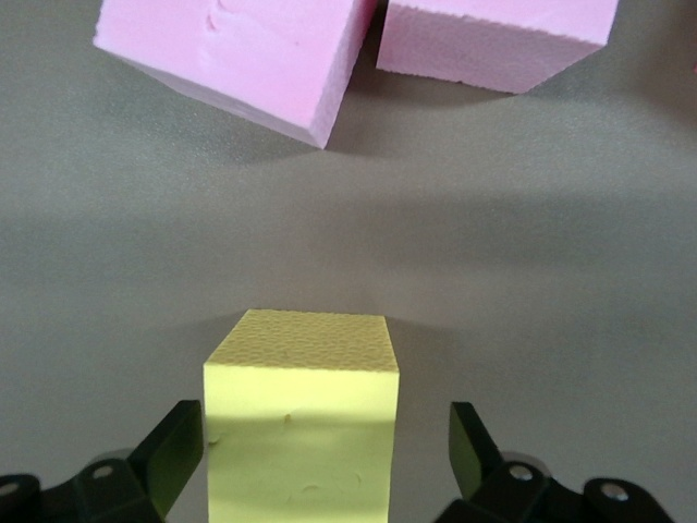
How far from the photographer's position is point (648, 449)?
201 millimetres

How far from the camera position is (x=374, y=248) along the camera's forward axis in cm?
18.4

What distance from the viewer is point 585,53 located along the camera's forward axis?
12.1 centimetres

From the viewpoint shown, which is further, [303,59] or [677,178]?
[677,178]

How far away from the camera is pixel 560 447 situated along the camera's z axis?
201mm

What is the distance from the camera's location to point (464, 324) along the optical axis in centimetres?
19.0

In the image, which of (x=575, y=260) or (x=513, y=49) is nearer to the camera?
(x=513, y=49)

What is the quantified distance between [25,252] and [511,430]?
23.6 centimetres

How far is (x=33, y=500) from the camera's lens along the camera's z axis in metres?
0.097

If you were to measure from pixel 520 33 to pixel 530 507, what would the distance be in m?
0.120

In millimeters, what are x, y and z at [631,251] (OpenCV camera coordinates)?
(123, -7, 184)

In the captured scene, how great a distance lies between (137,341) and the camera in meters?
0.192

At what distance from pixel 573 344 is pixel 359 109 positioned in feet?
0.464

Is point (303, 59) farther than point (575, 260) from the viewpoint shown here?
No

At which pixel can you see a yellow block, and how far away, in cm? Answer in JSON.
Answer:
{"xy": [300, 418], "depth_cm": 13.2}

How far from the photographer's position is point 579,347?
0.630 feet

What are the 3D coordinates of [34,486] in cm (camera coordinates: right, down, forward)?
(-7.4, 5.2, 9.8)

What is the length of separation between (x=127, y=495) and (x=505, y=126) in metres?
0.177
